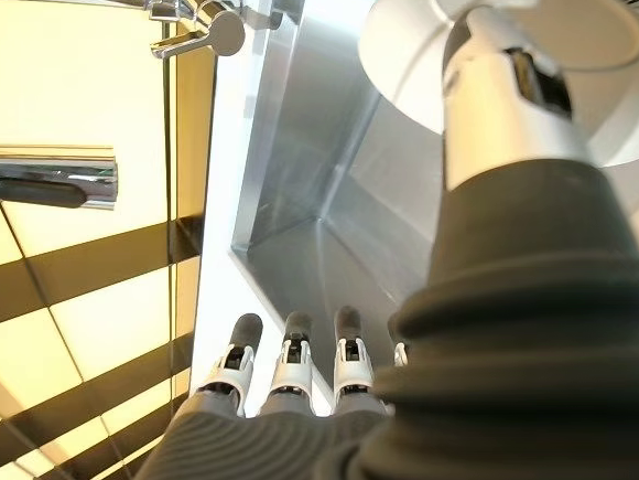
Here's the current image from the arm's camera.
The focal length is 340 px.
range the spot at pixel (302, 227) to the spot at pixel (194, 19) (inches): 17.2
the spot at pixel (346, 219) distance from viewpoint (inches): 28.5
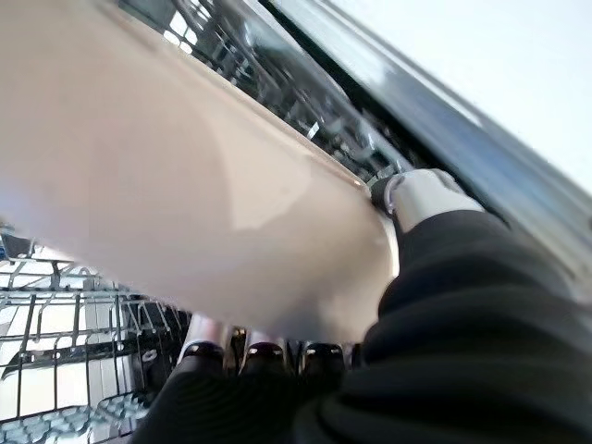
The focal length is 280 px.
range the spot at pixel (462, 44) to the spot at pixel (582, 132) (inches): 3.3
the spot at pixel (462, 44) distance from viewpoint (inches): 6.9
